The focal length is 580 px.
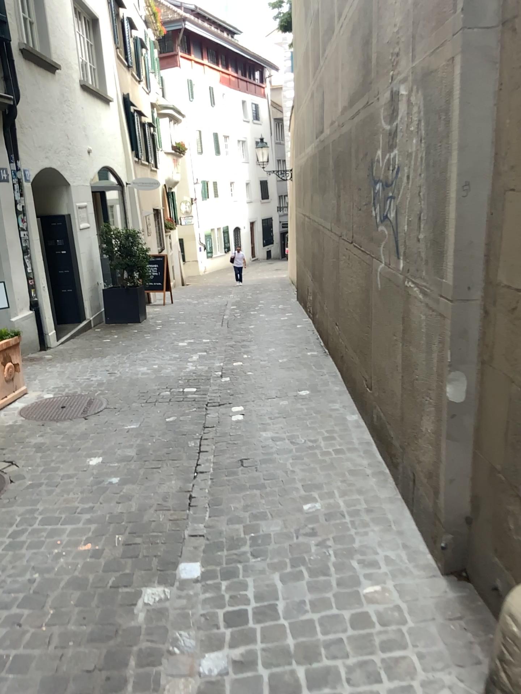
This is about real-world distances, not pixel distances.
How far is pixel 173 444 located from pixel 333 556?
67.2 inches

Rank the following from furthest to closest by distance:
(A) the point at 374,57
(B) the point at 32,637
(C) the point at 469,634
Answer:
(A) the point at 374,57 → (B) the point at 32,637 → (C) the point at 469,634

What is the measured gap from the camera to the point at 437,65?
6.78 ft

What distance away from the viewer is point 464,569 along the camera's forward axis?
7.21 ft

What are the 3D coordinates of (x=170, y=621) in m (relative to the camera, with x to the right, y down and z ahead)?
(-0.34, 1.08, 2.21)

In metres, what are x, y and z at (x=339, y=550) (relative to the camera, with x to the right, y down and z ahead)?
(0.36, 0.94, 2.56)

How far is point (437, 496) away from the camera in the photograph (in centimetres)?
228

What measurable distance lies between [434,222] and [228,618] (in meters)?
1.71

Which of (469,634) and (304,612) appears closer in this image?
(469,634)

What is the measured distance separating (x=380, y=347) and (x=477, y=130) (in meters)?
1.59

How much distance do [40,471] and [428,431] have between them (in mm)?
2471

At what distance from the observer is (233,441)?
12.9ft

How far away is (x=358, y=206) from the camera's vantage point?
392cm

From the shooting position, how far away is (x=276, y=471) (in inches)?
135

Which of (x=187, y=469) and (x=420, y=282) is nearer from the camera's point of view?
(x=420, y=282)

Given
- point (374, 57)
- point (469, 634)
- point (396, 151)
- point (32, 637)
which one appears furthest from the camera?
point (374, 57)

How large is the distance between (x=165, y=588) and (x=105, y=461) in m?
1.46

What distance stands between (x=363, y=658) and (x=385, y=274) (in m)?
1.91

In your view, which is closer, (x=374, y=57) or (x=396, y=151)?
(x=396, y=151)

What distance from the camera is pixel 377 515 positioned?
2.82 metres

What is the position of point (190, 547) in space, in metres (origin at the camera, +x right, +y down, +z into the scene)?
(-0.33, 0.98, 2.71)

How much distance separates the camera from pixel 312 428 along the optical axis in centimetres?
405

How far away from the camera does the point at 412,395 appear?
2646 millimetres
